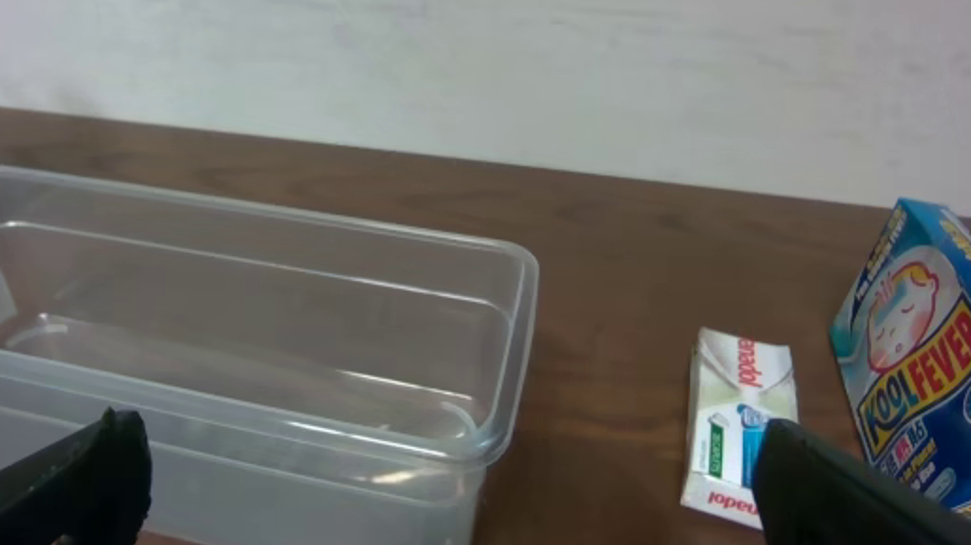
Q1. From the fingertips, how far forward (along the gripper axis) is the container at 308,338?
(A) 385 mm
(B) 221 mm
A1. (B) 221 mm

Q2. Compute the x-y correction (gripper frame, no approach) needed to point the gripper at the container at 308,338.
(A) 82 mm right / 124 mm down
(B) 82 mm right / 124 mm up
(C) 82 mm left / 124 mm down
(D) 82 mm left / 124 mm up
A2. (C) 82 mm left / 124 mm down

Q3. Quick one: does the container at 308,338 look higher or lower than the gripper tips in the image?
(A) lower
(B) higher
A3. (B) higher

